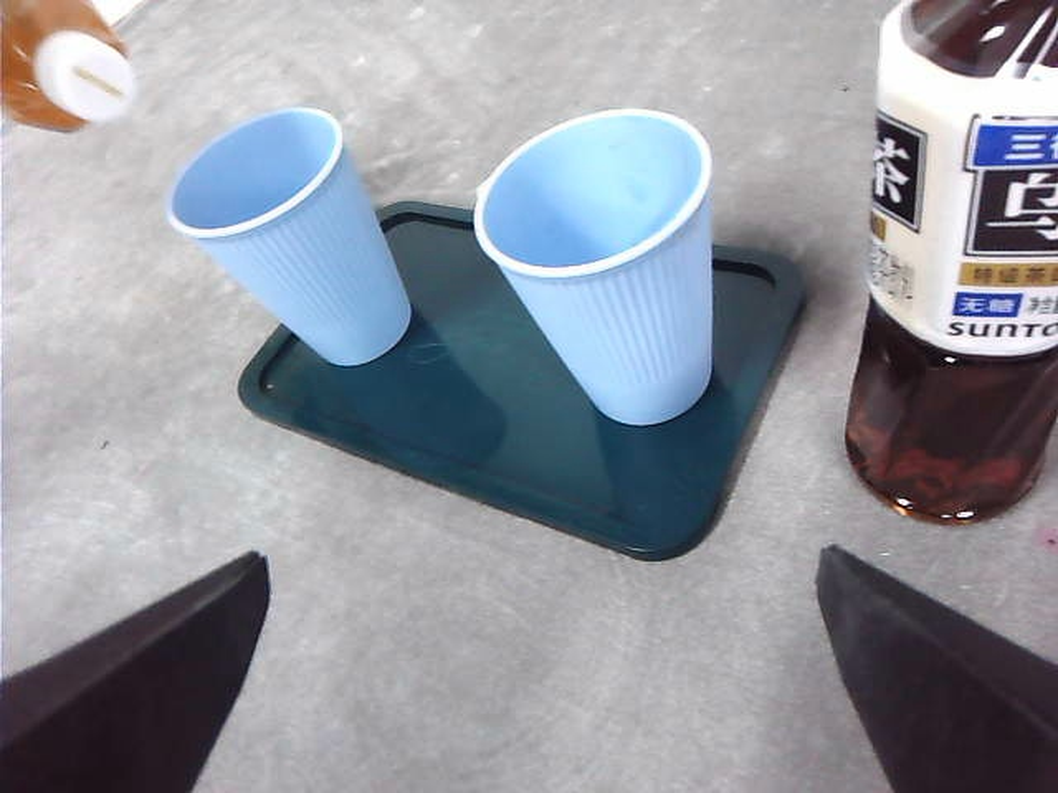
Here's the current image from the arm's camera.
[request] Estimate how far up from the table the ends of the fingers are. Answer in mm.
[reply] 155
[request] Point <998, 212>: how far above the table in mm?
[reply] 143
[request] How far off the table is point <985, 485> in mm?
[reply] 24
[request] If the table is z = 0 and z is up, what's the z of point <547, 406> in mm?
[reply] 0
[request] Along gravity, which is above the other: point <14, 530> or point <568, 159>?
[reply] point <568, 159>
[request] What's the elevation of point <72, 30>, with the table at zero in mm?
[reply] 164
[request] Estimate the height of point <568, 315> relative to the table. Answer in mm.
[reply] 84
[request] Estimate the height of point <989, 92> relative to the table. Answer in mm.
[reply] 167
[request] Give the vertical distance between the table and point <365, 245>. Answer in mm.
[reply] 64
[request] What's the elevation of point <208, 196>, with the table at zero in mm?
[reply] 98
